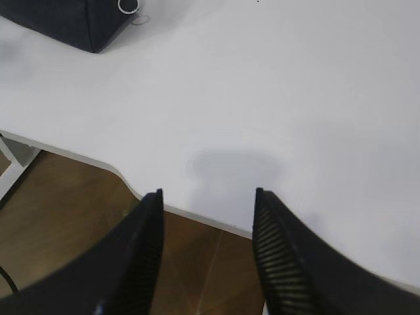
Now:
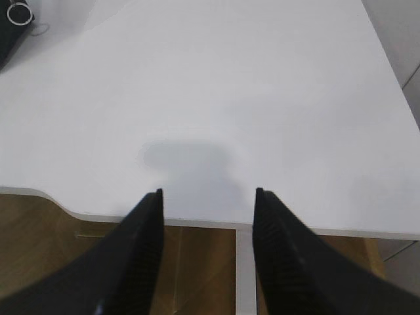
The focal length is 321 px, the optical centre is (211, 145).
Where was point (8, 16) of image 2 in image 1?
[119, 3]
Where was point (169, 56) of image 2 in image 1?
[253, 65]
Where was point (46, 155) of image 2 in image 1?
[123, 135]
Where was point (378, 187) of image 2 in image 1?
out of view
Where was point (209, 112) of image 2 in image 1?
[281, 127]
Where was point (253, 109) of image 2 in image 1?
[328, 134]
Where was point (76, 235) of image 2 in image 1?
[124, 214]
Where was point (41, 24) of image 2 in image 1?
[142, 15]
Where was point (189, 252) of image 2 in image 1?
[223, 260]
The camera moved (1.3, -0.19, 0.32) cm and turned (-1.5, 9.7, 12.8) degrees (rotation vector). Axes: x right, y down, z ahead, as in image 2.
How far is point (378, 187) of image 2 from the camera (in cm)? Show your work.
In image 1: out of view, so can't triangulate
Depth by eye ≈ 36.1 cm
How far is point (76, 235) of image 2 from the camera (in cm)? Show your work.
In image 1: (124, 214)
Lens distortion: small
Corrected for the turn = (124, 214) rotated by (1.5, -9.7, -12.8) degrees = (81, 234)
Disparity in x = 81 - 76 = 5 px, too small to triangulate
Depth by eye ≈ 112.6 cm
